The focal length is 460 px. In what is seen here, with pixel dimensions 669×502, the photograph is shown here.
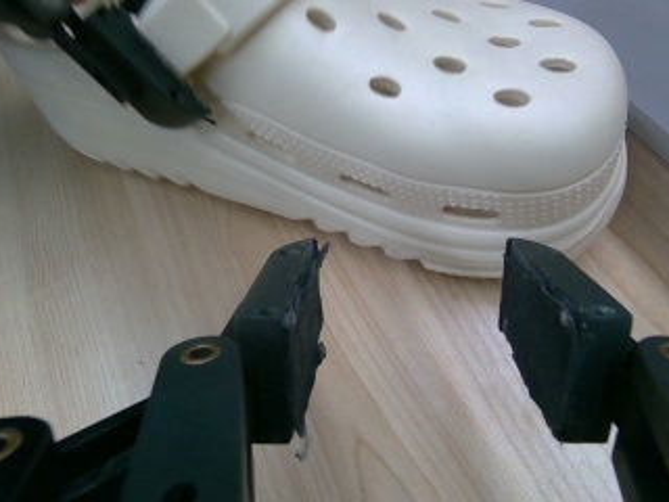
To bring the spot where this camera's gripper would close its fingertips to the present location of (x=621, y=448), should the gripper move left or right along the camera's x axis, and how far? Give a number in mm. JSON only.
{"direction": "right", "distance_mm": 27}

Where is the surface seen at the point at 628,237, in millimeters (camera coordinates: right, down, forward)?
(115, -5, 168)

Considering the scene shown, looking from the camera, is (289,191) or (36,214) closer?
(289,191)

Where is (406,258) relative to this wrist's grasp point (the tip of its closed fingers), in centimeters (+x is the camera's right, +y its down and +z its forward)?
(1.0, -0.6, 6.7)

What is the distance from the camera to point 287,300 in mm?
79

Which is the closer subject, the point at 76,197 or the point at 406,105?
the point at 406,105

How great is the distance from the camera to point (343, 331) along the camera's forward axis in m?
0.177

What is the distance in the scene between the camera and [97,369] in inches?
7.64

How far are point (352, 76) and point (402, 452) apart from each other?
127 mm

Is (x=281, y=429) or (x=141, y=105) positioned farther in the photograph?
(x=141, y=105)

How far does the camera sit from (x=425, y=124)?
14.1cm

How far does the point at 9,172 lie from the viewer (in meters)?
0.257

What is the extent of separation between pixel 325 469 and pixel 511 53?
0.158 metres

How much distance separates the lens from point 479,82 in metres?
0.144

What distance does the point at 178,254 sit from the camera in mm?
210

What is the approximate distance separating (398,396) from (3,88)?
0.298m

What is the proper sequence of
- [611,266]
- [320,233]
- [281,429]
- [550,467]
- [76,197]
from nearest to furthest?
[281,429], [550,467], [611,266], [320,233], [76,197]

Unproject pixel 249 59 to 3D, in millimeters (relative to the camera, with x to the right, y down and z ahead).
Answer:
(-27, -63, 151)

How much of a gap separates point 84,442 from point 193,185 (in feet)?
0.524

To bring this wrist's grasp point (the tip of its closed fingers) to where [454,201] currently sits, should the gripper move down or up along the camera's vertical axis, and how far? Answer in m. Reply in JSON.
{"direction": "up", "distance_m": 0.025}

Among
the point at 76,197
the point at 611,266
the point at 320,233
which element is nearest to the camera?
the point at 611,266

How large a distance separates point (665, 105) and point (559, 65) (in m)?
0.070

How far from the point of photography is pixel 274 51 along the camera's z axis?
0.148m

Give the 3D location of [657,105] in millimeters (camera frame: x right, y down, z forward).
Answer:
(137, -62, 181)

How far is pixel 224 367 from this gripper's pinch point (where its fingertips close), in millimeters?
55

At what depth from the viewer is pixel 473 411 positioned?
154 millimetres
